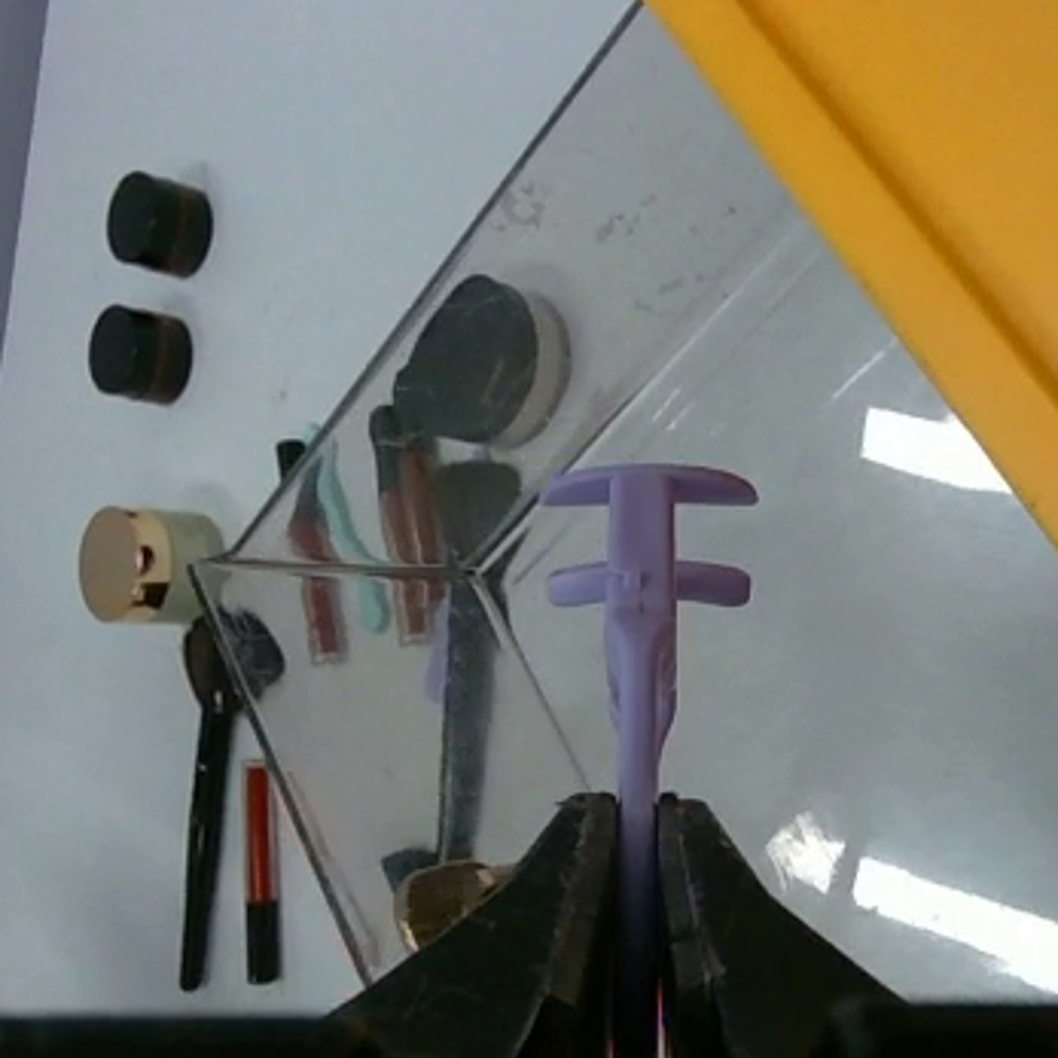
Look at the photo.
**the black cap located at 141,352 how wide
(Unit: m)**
Approx. 0.051 m

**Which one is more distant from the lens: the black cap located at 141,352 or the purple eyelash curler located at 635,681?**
The black cap

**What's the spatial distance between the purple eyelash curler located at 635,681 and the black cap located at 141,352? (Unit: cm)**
Approx. 52.2 cm

